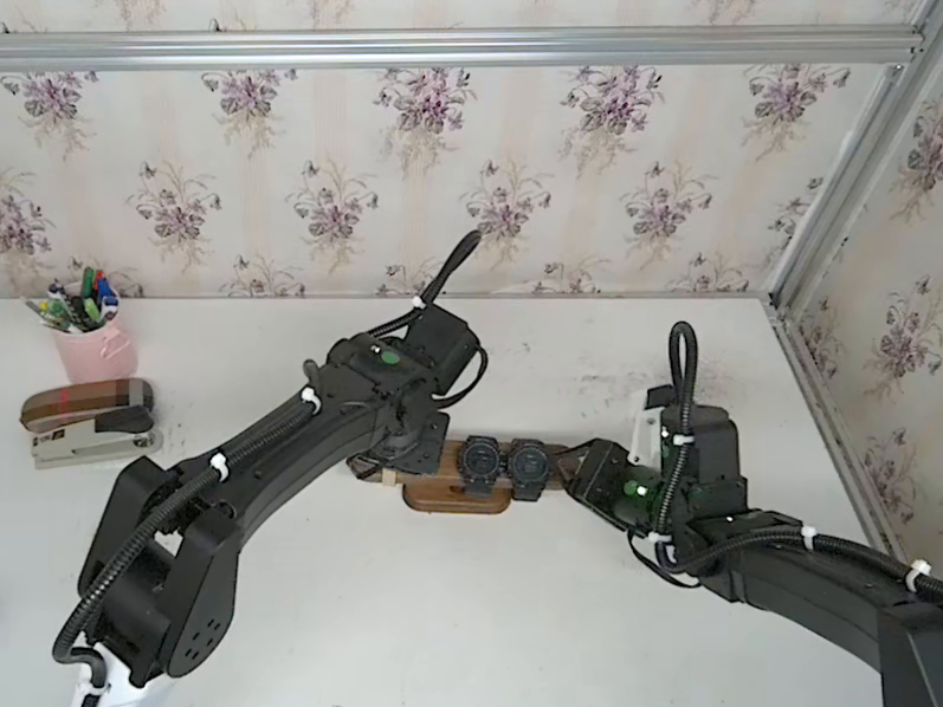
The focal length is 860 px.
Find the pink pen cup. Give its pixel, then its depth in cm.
(103, 354), 104.9 cm
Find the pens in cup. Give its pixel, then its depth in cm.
(85, 309), 103.4 cm
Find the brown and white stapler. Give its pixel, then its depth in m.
(96, 421), 1.022 m
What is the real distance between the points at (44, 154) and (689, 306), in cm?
89.2
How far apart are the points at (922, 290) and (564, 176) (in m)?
0.434
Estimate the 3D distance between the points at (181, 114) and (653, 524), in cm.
71.8
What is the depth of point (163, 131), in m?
1.057
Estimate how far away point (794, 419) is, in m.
1.103
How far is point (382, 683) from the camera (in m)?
0.908
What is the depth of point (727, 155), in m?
1.101
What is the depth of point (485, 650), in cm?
90.0
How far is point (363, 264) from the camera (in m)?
1.216
